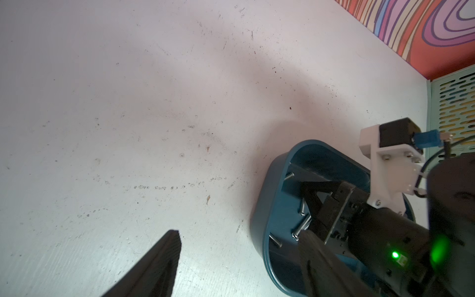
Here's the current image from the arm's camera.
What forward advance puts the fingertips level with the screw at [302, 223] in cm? 11.6 centimeters
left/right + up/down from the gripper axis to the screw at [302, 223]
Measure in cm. Right: 10.0 centimeters; down: 12.7 centimeters
